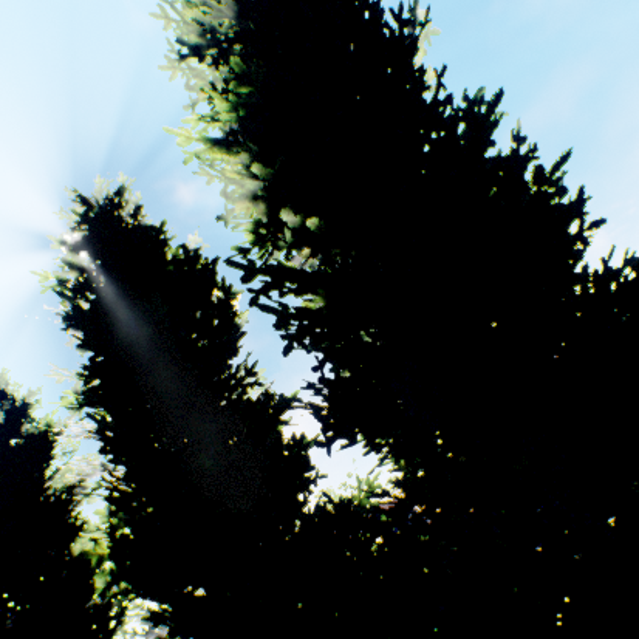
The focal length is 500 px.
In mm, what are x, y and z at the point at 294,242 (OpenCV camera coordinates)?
(-259, -776, 5257)

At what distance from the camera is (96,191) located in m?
10.8

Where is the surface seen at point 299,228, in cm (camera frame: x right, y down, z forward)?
(-21, -93, 534)

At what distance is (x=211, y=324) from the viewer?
8.90 meters

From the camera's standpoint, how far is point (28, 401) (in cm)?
1222

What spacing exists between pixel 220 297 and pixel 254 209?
272 cm

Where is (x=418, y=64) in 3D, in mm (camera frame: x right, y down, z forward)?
(1466, -3731, 7749)

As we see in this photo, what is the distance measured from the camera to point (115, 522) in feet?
26.5

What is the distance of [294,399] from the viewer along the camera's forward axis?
5.68 m

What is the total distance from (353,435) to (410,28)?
5.77 metres

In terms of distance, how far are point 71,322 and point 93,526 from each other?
4.43m

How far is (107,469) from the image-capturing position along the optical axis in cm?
843

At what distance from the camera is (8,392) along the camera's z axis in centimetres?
1171

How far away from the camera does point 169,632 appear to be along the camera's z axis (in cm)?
496

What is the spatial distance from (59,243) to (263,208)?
201 inches

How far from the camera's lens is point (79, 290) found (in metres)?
9.95
